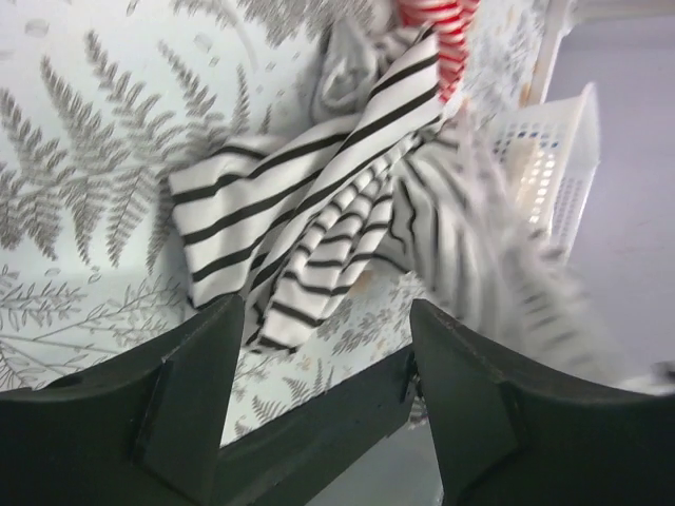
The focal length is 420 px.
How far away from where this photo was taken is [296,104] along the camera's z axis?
0.810 ft

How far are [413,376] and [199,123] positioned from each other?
44.3cm

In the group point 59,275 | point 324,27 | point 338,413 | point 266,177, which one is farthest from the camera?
point 338,413

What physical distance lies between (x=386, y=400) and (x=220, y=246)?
1.219ft

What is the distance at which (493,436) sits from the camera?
7.4 cm

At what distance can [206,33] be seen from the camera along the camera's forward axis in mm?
188

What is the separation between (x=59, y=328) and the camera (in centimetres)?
17.1

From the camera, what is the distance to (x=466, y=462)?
0.088 m

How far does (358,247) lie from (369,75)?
0.103 metres

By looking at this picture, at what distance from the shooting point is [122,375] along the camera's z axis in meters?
0.076

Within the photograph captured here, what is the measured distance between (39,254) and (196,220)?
62 mm

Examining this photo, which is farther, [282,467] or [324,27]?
[282,467]

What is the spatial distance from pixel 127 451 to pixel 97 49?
152mm

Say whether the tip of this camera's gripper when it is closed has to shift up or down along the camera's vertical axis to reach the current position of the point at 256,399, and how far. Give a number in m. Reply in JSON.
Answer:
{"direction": "down", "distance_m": 0.082}

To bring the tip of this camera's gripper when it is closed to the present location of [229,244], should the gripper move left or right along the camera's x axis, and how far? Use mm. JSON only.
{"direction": "left", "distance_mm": 46}

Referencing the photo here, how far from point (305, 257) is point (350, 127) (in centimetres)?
7.8

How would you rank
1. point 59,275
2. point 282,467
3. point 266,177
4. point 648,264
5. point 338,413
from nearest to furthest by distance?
point 59,275 < point 266,177 < point 282,467 < point 338,413 < point 648,264

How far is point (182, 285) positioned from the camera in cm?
21.5

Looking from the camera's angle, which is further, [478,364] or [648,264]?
[648,264]

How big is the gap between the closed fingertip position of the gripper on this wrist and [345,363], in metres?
0.250

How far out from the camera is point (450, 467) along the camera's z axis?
0.324 ft

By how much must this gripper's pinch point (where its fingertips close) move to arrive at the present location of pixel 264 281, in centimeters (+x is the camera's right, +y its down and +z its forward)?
(-3.2, -0.5, 6.1)

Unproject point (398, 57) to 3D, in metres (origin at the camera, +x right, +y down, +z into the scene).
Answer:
(0.045, -0.131, 0.270)

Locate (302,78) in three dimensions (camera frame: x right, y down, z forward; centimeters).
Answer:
(-1.6, -10.6, 24.4)

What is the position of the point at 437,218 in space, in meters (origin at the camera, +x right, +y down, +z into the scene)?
(0.070, -0.025, 0.268)

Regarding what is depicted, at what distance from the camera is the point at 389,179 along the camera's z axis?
26.3 cm
